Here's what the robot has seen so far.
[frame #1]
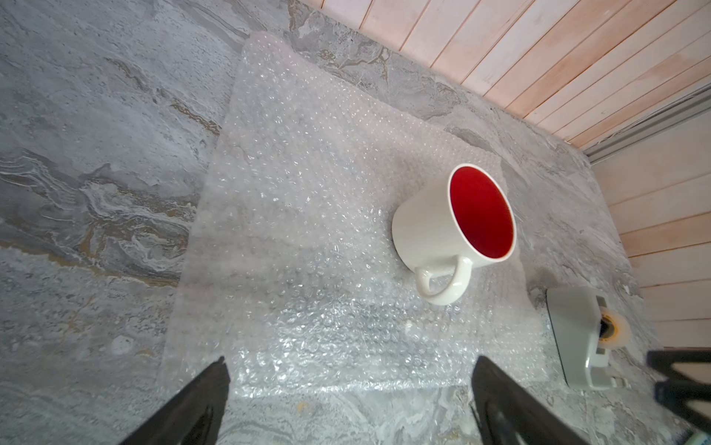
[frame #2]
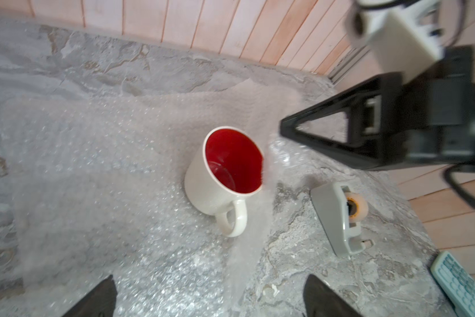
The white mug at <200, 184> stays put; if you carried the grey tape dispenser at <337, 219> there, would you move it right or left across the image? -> left
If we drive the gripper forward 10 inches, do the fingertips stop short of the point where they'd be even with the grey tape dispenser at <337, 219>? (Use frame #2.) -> no
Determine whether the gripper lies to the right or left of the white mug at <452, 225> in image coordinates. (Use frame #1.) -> left
